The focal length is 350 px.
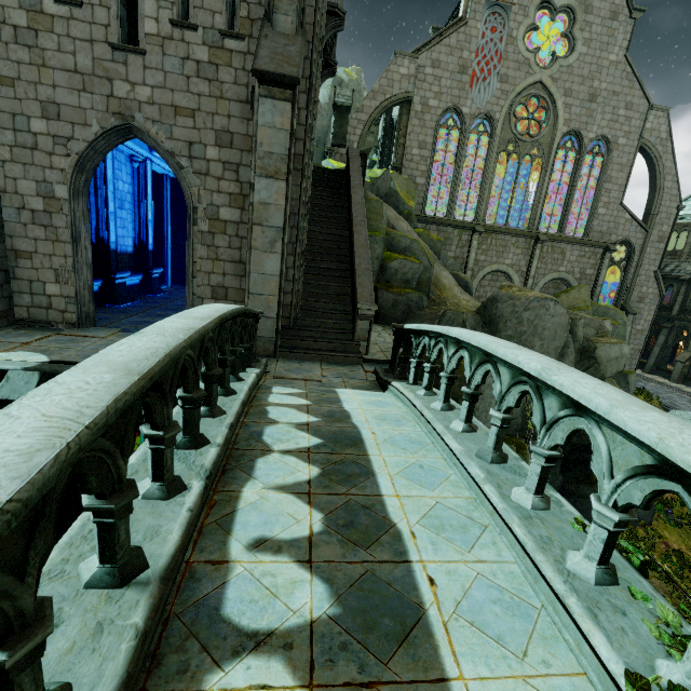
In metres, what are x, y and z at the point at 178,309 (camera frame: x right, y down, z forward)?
(-6.30, -1.37, 13.05)

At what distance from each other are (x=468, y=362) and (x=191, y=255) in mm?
7546

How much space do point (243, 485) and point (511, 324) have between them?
9923 mm

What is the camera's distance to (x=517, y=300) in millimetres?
10859

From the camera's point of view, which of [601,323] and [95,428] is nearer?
[95,428]

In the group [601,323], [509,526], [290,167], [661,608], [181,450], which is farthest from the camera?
[601,323]

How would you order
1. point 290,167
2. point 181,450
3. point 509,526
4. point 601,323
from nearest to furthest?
1. point 509,526
2. point 181,450
3. point 290,167
4. point 601,323

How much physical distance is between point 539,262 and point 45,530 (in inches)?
1176

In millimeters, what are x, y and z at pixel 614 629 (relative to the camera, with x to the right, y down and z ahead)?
(1569, 1657, 2012)

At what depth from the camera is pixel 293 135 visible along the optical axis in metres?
7.46

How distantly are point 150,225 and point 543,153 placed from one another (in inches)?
1005

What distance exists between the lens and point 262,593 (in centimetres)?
225

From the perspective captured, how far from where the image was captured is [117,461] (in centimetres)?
177

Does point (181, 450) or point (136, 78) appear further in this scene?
point (136, 78)

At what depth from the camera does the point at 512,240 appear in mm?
25141

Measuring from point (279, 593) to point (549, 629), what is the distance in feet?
5.84

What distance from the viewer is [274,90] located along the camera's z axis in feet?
23.7

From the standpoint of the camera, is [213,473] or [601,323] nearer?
[213,473]

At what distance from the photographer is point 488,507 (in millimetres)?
3062

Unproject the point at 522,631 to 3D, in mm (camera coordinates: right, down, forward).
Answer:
(1140, 1844, 2230)

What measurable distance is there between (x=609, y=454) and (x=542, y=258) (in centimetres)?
2775

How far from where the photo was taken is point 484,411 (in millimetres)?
8156

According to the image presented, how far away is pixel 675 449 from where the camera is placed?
5.81ft
